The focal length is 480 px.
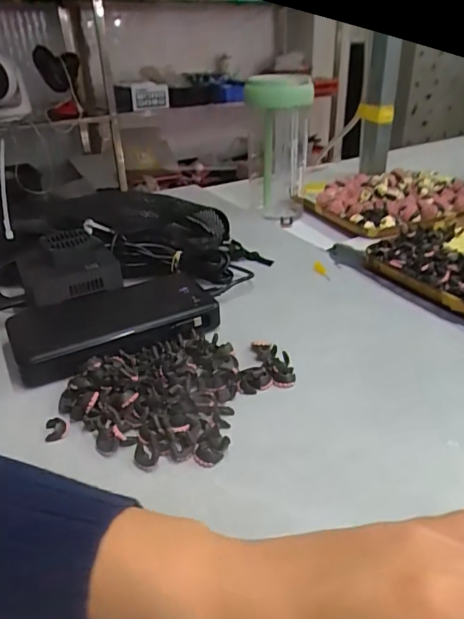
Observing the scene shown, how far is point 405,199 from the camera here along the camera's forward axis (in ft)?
2.025

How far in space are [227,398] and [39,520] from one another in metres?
0.153

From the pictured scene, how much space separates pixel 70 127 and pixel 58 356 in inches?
84.88

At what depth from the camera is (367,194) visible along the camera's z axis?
0.621 metres

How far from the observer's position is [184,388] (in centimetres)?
31.9

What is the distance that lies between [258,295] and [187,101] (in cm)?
233.1

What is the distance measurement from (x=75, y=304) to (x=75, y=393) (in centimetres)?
9.9

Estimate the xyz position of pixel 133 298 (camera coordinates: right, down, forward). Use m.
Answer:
(-0.082, -0.009, 0.402)

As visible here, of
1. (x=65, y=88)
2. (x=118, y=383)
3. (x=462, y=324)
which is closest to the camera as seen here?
(x=118, y=383)

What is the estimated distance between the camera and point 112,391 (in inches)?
12.45

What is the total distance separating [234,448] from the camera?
285 mm

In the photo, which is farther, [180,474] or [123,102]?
[123,102]

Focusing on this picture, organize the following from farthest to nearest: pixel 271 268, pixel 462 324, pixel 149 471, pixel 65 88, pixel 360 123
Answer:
pixel 65 88 > pixel 360 123 > pixel 271 268 > pixel 462 324 > pixel 149 471

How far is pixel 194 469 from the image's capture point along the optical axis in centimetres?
27.6

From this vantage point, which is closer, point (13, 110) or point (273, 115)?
point (273, 115)

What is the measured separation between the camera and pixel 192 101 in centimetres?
245.2

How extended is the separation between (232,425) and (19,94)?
2.168 metres

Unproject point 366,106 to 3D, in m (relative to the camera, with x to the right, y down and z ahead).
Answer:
(0.200, -0.302, 0.719)

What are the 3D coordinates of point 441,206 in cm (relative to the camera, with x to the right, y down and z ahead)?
(26.3, -12.9, 60.8)

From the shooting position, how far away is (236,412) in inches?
12.33

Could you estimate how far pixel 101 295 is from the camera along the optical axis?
15.91 inches

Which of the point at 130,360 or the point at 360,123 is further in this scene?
the point at 360,123

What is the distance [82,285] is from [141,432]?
0.154 metres
